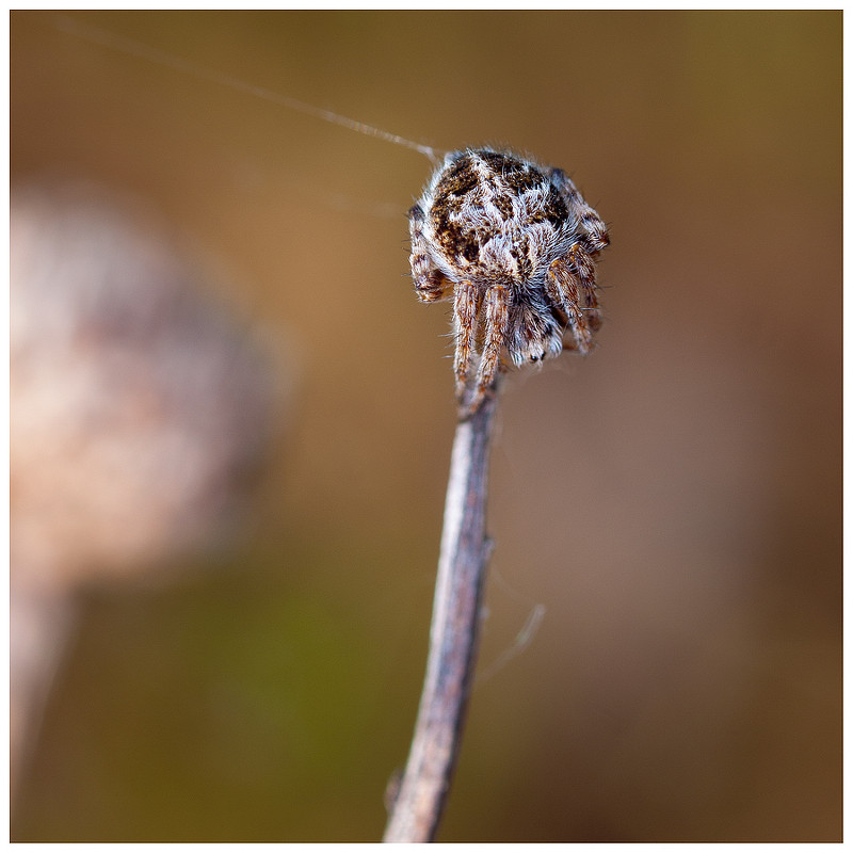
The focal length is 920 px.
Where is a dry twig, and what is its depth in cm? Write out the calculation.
Location: (450, 637)
Edges: (418, 841), (488, 397)
Span in pixels = √((488 - 418)² + (841 - 397)²) = 449 px
True span ≈ 1.2 cm
Distance = focal length × true span / span in pixels = 920 × 1.2 / 449 = 2.5 cm
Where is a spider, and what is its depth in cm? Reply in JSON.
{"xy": [507, 261], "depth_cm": 2.5}
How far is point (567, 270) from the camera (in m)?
0.026
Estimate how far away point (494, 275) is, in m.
0.025
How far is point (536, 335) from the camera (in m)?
0.026
